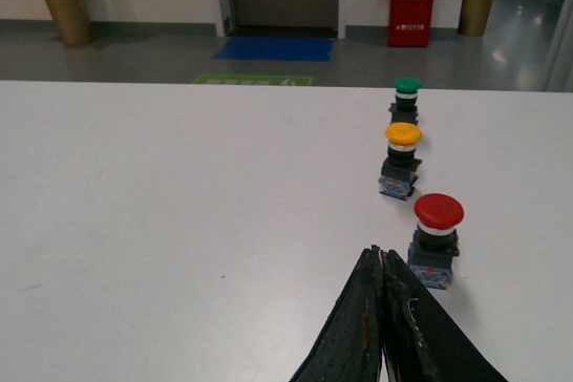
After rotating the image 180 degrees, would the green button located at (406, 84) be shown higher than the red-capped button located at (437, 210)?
no
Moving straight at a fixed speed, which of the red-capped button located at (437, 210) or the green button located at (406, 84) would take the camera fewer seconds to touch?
the red-capped button
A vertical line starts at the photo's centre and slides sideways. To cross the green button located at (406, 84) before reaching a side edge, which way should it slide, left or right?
right
